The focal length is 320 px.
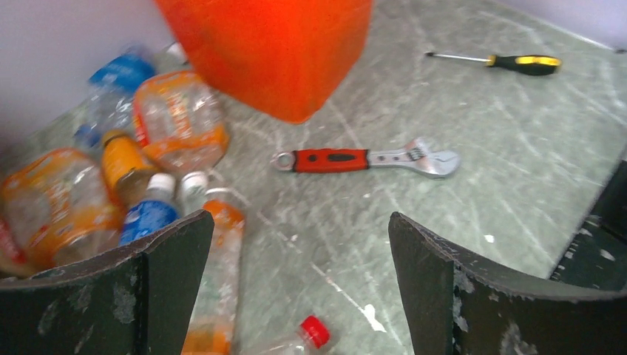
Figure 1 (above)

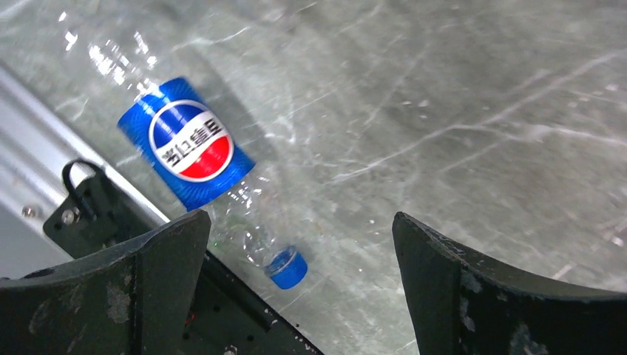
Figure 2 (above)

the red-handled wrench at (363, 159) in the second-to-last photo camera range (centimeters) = 44.2
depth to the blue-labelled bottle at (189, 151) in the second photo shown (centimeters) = 20.3
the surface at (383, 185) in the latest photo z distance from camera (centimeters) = 26.0
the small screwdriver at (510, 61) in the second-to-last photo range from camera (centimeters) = 50.9
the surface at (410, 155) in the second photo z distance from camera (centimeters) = 25.5
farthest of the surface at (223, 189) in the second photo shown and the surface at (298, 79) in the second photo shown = surface at (298, 79) in the second photo shown
